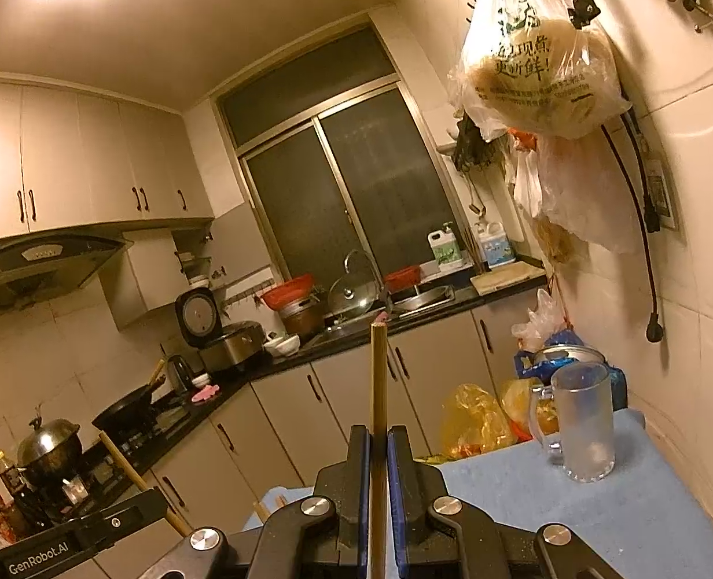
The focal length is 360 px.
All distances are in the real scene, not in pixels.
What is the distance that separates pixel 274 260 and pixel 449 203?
106.8 centimetres

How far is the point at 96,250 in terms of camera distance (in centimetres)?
110.0

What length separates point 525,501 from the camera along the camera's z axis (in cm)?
36.8

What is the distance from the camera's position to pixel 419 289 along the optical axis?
6.127ft

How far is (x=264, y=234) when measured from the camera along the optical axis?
6.844 ft

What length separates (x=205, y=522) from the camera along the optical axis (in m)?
1.007

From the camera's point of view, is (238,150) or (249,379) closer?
(249,379)

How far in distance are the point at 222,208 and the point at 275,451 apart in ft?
4.833

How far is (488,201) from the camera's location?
5.533 feet

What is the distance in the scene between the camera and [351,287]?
6.748ft

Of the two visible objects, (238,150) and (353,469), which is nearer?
(353,469)

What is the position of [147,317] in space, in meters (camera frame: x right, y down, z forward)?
(-1.106, 0.111, 1.646)

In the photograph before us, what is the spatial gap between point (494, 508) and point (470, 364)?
1.034 m

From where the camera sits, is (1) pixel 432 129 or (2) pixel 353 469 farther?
(1) pixel 432 129

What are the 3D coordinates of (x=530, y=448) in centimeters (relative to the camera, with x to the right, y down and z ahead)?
(27.7, 24.4, 47.1)

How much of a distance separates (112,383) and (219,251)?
41.52 inches

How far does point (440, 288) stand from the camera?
1.658 meters
